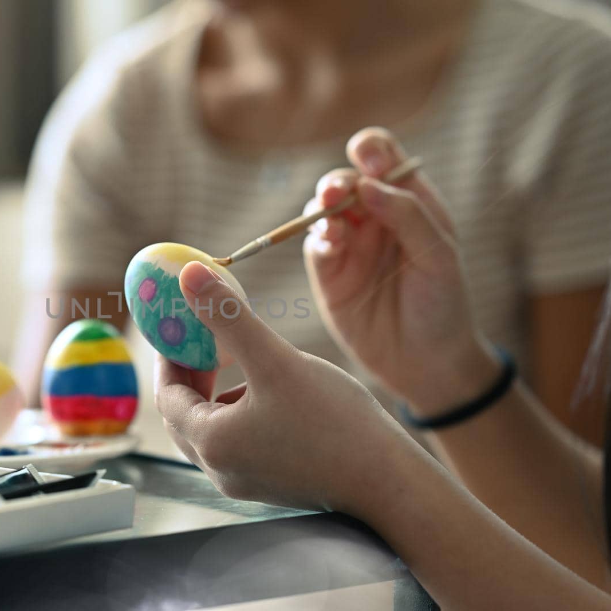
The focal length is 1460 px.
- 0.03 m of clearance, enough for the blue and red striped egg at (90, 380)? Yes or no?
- No.
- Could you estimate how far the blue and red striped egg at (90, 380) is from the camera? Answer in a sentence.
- As far as I can tell, the blue and red striped egg at (90, 380) is 0.732 m from the camera.
